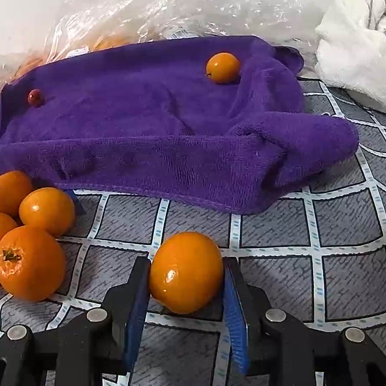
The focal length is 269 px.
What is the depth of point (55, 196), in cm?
14.9
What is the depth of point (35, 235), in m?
0.122
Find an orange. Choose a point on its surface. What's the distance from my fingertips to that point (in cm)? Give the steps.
Where the fingertips would meet: at (188, 271), depth ≈ 12.9 cm
Orange: at (186, 271), depth ≈ 10.0 cm
Ahead = object depth - fingertip depth = 10.0 - 12.9 = -2.9 cm
Right of the fingertips ≈ -0.1 cm
Down from the fingertips ≈ -0.8 cm
Distance = √(ahead² + right² + down²) = √((-2.9)² + (-0.1)² + (-0.8)²) = 3.0 cm
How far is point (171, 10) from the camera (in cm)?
32.6
